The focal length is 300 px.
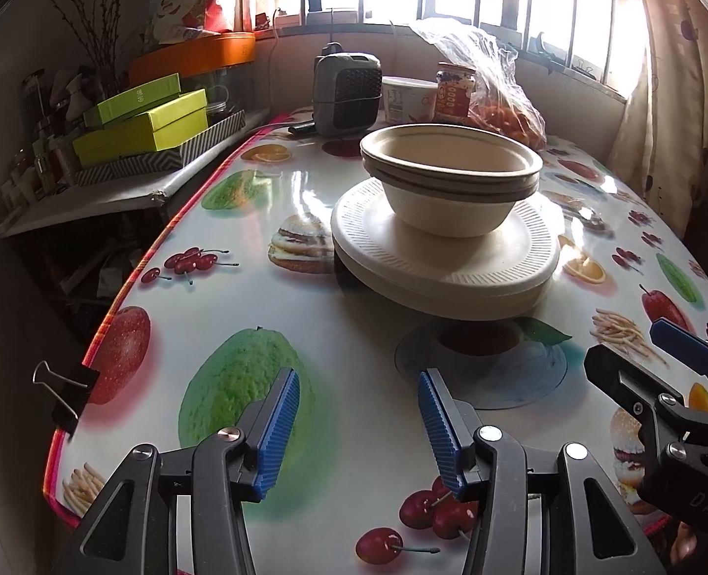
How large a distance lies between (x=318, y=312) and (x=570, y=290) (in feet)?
0.648

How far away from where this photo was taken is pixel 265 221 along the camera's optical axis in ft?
0.837

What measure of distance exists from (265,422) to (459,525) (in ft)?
0.315

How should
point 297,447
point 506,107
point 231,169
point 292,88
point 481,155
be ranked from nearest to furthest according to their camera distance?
point 297,447 < point 481,155 < point 231,169 < point 506,107 < point 292,88

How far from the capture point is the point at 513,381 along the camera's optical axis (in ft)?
0.483

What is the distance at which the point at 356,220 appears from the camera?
221 millimetres

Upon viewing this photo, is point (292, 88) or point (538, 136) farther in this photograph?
point (292, 88)

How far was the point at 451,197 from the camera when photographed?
0.526 feet

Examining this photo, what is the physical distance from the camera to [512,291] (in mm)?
156

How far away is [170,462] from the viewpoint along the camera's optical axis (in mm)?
64

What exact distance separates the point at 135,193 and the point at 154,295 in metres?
0.259

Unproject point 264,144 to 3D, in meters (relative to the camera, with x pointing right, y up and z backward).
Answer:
(-0.135, 0.216, -0.408)

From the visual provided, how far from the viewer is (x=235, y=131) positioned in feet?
1.683

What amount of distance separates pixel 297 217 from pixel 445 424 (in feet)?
0.725

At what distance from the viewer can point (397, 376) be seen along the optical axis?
153 millimetres

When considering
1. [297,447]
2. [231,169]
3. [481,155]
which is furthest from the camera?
[231,169]

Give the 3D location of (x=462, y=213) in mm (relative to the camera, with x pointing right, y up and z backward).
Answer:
(67, 46, -176)

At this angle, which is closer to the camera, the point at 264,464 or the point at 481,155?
the point at 264,464

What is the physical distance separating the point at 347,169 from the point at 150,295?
0.248 metres

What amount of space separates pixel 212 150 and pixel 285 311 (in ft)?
1.364

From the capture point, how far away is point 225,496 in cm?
5.1

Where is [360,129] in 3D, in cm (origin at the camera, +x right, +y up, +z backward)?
(1.0, 25.5, -44.3)

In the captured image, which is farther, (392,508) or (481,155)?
(481,155)
